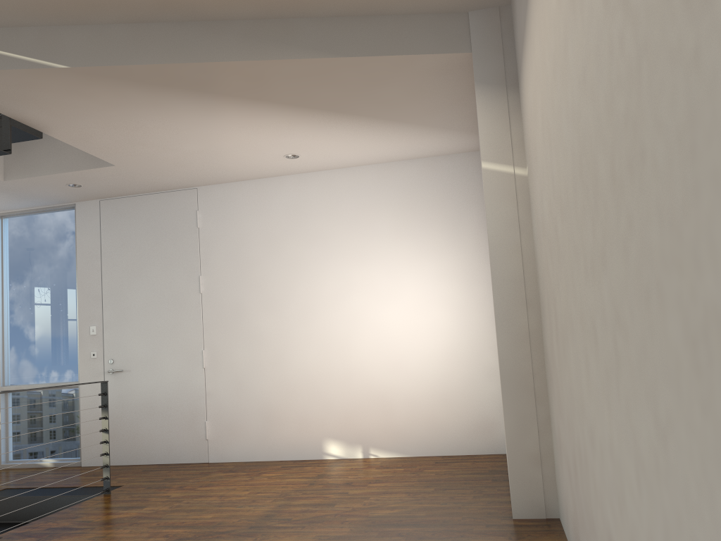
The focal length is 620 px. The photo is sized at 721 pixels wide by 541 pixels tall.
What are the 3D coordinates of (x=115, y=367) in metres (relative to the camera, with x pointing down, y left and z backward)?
(0.66, 2.00, -5.09)

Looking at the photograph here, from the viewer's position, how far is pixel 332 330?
474cm

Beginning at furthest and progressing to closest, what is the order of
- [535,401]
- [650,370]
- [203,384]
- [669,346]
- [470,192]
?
1. [203,384]
2. [470,192]
3. [535,401]
4. [650,370]
5. [669,346]

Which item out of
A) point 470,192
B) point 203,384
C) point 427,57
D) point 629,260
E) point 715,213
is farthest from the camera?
point 203,384

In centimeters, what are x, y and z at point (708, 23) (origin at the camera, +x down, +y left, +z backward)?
(-24, -32, -57)

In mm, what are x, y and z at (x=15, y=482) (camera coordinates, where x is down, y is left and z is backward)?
(1429, 2513, -4551)

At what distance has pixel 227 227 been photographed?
4.99 meters

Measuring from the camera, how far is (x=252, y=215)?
495 centimetres

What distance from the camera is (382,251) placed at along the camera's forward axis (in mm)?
4708

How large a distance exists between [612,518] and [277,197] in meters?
3.96

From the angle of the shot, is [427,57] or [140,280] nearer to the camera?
[427,57]

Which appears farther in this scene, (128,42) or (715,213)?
(128,42)

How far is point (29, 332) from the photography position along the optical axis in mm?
5370

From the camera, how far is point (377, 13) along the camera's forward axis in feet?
9.84

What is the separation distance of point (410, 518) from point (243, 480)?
1554 mm

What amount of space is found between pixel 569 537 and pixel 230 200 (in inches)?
142

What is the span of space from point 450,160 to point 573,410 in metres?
3.07

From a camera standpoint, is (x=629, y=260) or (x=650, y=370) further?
(x=629, y=260)

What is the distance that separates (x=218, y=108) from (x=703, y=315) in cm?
325

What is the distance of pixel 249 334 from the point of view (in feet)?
16.0

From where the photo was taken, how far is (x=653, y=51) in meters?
0.75

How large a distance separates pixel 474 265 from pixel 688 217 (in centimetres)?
392

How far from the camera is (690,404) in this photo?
719 mm
